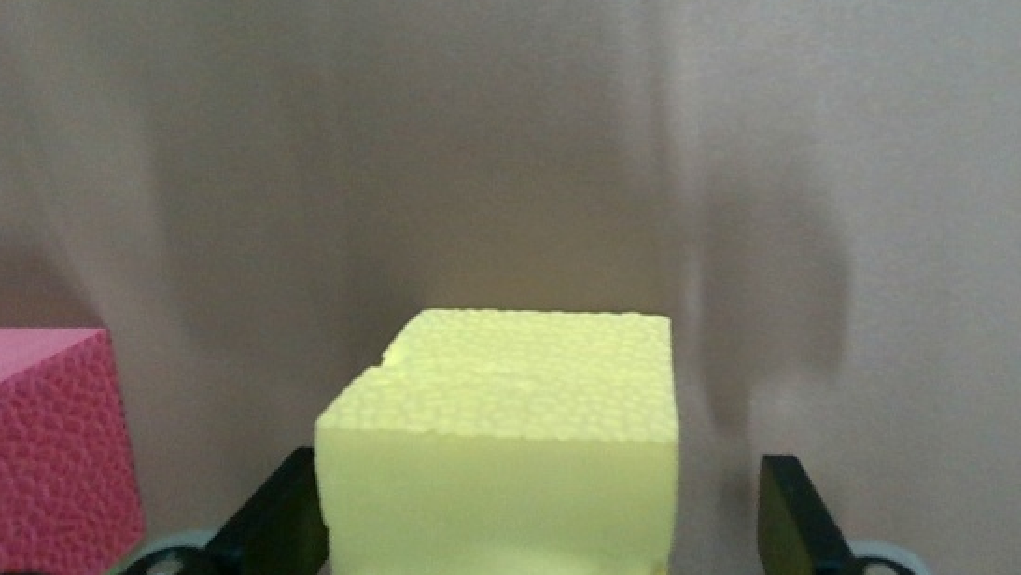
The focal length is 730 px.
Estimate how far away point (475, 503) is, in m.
0.11
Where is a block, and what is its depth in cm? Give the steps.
Location: (499, 462)
Edge pixels: (320, 484), (674, 484)
Size in pixels = 674 - 320 = 354 px
Physical size: about 5.7 cm
Depth = focal length * physical size / size in pixels = 730 * 5.7 / 354 = 11.8 cm
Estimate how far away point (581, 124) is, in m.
0.16
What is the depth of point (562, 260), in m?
0.17
